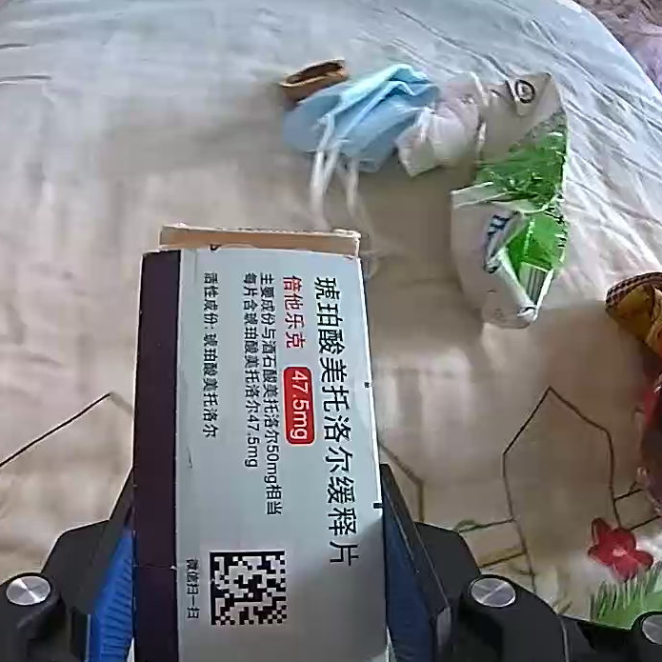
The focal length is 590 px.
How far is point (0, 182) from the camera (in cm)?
21.0
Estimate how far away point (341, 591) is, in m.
0.096
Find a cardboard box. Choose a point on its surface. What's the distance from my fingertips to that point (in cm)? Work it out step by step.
Where the fingertips would meet: pixel (260, 483), depth ≈ 13.1 cm
Cardboard box: pixel (258, 499), depth ≈ 10.0 cm
Forward = object depth - fingertip depth = 10.0 - 13.1 = -3.1 cm
Right of the fingertips ≈ 0.0 cm
Down from the fingertips ≈ -0.5 cm
Straight-line distance = √(forward² + right² + down²) = √((-3.1)² + 0.0² + (-0.5)²) = 3.1 cm
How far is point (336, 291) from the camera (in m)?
0.116
